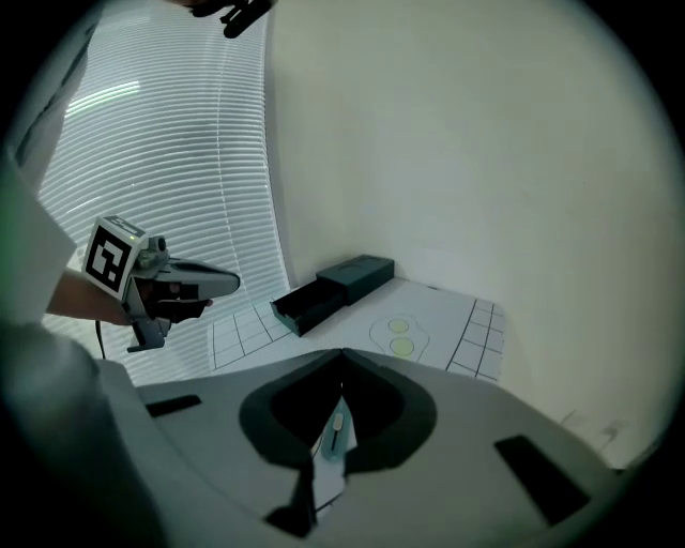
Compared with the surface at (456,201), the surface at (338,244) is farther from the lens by 13.6 inches.
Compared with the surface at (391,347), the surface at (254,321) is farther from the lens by 4.7 inches.
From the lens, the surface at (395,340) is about 11.9 inches away.
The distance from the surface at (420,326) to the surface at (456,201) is 12.8 inches.
